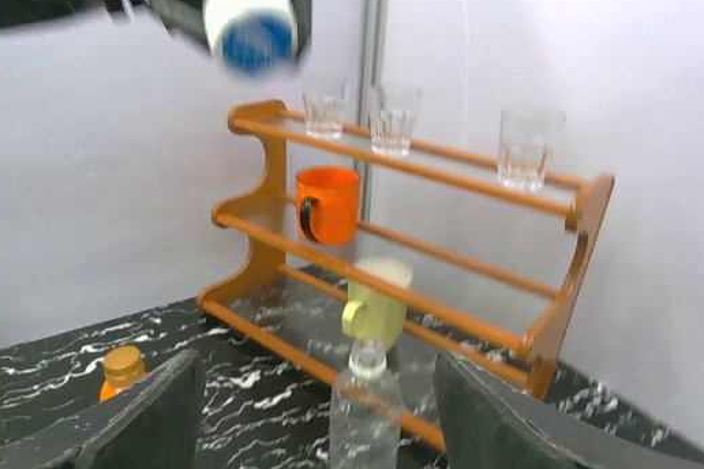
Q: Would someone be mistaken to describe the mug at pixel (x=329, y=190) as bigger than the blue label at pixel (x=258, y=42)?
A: no
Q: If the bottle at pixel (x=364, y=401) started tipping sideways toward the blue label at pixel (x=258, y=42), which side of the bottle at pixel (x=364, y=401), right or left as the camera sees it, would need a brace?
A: left
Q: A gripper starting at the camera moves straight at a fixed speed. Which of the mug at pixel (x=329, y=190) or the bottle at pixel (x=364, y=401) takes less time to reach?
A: the bottle
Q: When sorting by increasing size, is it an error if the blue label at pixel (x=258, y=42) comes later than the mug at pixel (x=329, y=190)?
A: yes
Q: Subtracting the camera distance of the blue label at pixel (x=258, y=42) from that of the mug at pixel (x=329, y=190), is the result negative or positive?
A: positive
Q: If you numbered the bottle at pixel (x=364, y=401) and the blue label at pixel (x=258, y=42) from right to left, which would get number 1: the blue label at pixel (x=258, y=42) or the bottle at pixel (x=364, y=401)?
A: the bottle
